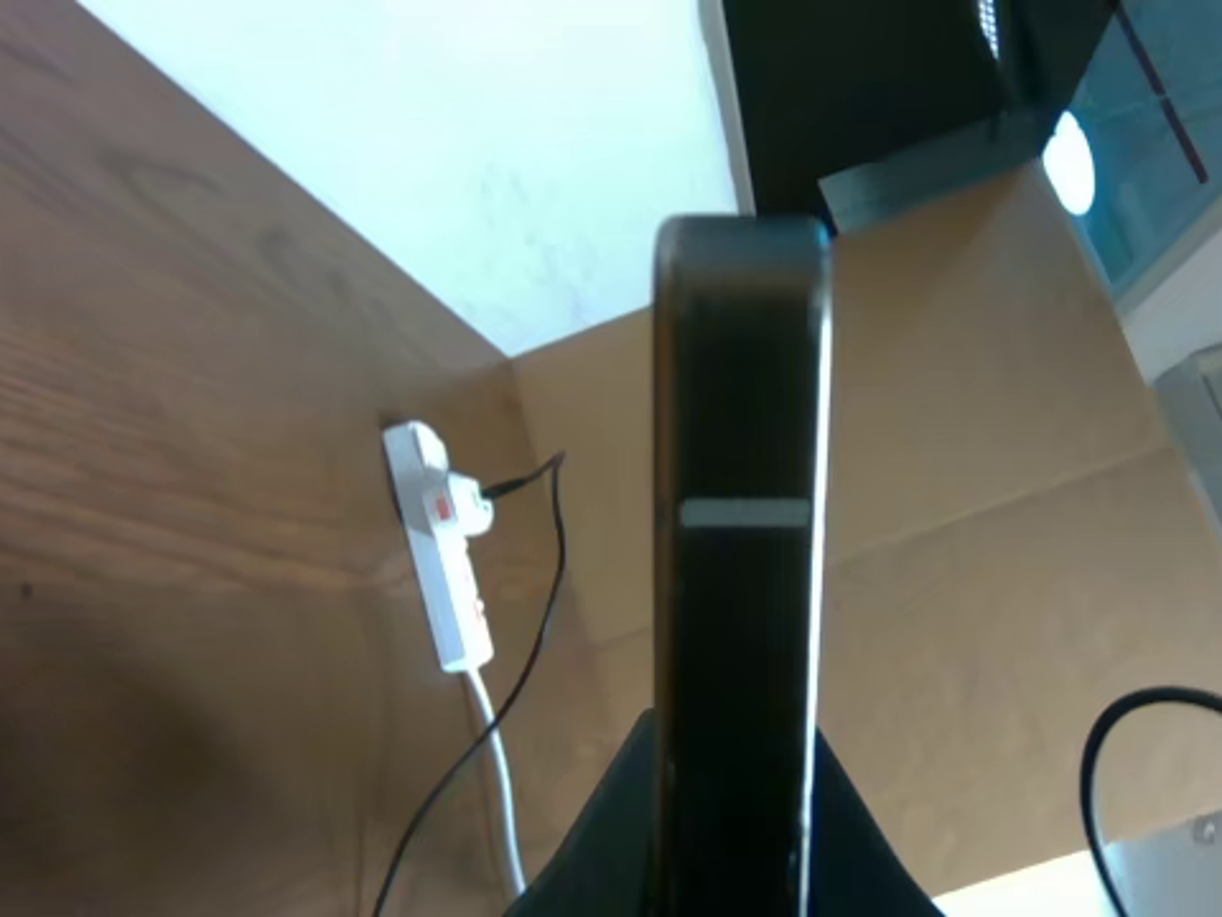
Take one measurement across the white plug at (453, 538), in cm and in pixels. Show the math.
True size: about 20.4 cm
Opposite edges: (423, 423), (486, 662)
Size in pixels = sqrt((486 - 423)^2 + (662 - 423)^2) = 247 px
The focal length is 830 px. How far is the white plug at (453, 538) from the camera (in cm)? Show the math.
Depth = focal length * true size / size in pixels = 830 * 20.4 / 247 = 68.6 cm
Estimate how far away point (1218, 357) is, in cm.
323.5
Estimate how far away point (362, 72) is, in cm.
59.1
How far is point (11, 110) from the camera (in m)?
0.395
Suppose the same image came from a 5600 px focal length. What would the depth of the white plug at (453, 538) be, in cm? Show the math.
Depth = focal length * true size / size in pixels = 5600 * 20.4 / 247 = 462.5 cm
